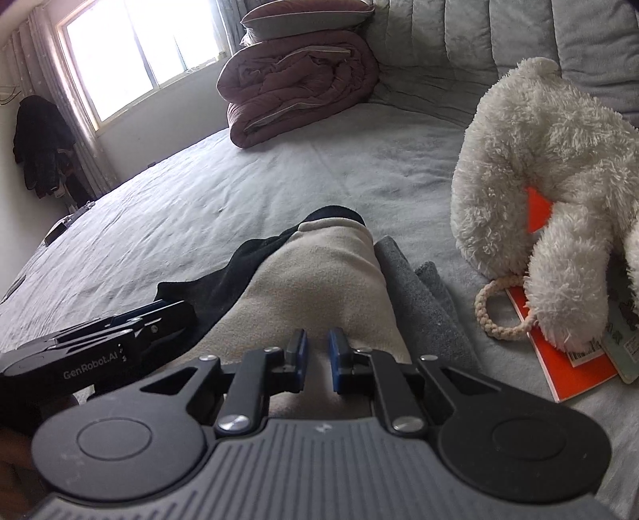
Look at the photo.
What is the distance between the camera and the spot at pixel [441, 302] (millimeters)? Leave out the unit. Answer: 207
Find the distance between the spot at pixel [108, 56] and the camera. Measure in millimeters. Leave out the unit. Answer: 1665
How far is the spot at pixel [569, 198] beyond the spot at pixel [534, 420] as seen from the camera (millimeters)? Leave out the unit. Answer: 106
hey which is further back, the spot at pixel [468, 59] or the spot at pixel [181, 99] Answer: spot at pixel [181, 99]
